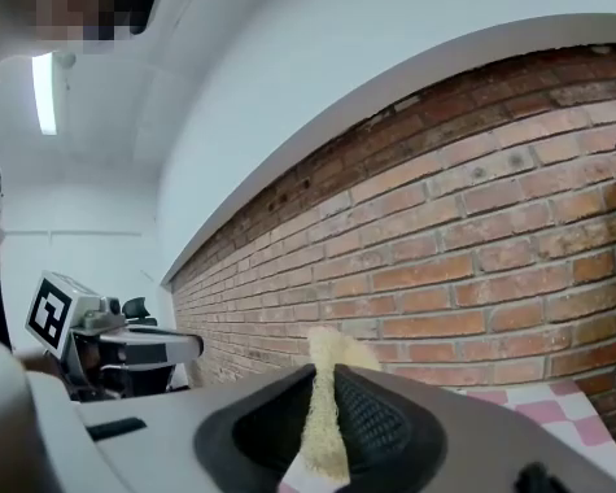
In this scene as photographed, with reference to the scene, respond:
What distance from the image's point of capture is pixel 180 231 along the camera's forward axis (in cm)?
128.6

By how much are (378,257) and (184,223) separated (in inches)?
49.58

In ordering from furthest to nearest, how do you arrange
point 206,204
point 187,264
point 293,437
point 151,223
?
point 151,223
point 187,264
point 206,204
point 293,437

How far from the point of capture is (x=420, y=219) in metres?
0.393

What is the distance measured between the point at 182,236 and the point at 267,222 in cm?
84.4

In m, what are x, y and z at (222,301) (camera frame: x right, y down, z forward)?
(-0.504, 0.311, 1.071)

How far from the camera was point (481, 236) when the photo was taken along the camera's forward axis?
0.302 meters

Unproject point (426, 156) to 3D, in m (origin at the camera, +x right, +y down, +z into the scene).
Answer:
(0.264, -0.214, 0.390)

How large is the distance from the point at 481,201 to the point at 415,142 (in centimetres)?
20.8

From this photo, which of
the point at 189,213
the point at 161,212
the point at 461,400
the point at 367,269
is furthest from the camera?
the point at 161,212

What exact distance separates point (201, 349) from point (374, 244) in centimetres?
41.8

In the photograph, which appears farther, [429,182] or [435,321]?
[429,182]

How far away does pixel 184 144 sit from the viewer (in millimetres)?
1484

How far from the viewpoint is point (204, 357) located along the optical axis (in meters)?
1.372

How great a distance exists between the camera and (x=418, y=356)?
1.181 ft

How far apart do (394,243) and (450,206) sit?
147 millimetres

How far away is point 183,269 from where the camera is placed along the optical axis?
176.8 cm

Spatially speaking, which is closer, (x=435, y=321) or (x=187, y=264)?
(x=435, y=321)

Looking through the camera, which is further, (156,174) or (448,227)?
(156,174)

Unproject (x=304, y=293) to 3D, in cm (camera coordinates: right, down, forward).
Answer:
(-1.4, 15.3, 61.9)

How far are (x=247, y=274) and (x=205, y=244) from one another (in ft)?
2.001

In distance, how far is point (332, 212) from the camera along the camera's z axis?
563 mm

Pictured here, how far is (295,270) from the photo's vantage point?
0.655 metres
